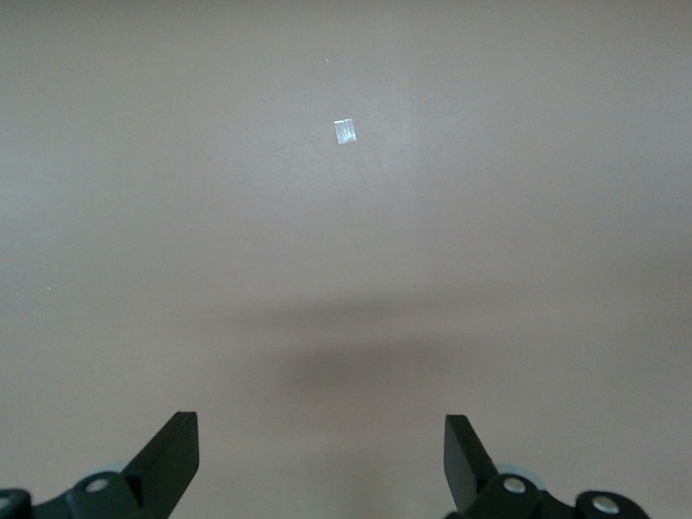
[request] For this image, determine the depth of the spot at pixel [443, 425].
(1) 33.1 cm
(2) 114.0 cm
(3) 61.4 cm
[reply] (3)
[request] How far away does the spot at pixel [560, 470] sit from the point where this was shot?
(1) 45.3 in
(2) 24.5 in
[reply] (2)
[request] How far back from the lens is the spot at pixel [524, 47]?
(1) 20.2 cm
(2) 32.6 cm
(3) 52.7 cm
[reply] (3)
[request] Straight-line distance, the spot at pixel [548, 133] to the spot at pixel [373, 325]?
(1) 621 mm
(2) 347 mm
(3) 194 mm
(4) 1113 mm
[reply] (2)
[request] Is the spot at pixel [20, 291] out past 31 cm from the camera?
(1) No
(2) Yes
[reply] (2)
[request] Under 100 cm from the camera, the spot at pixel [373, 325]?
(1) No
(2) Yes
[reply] (2)
